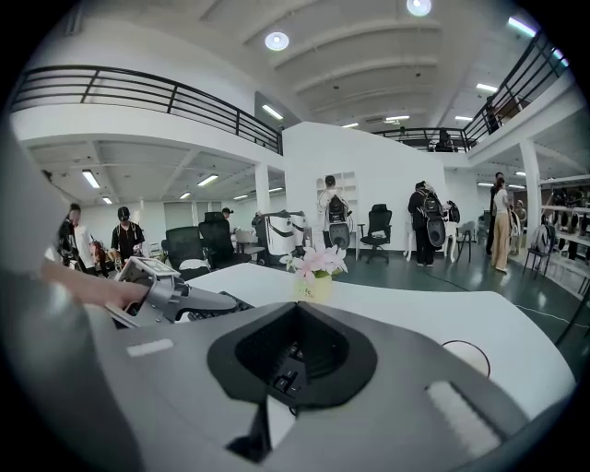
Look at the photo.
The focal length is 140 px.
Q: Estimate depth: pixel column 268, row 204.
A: 3.13 m.
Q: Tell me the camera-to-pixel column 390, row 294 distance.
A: 0.35 m.
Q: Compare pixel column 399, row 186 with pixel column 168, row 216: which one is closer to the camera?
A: Pixel column 399, row 186.
